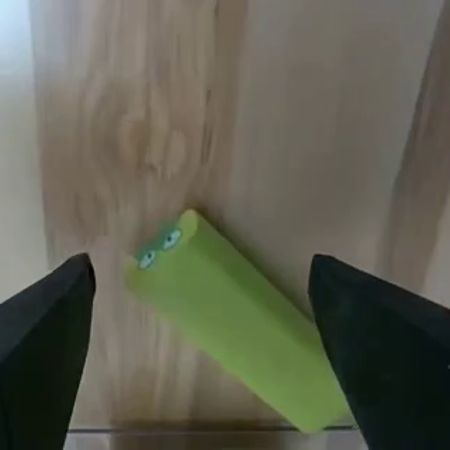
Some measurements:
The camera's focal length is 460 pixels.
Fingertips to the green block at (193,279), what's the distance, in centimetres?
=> 0.3 centimetres
